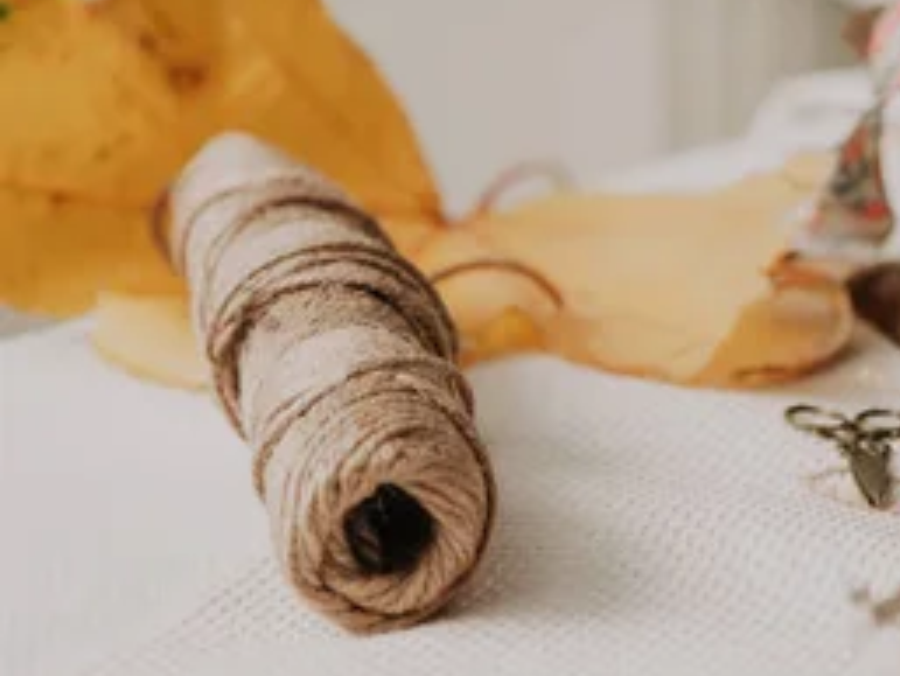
Width across the spool of jute twine, please.
A) 3.2 cm
B) 6.0 cm
C) 1.6 cm
A)
The small metal scissors at x=859, y=443 is how far from the spool of jute twine at x=334, y=387?
A) 8.4 cm
B) 4.6 cm
A)
Farther one, the spool of jute twine or the dried leaf at x=358, y=138?
A) the spool of jute twine
B) the dried leaf
B)
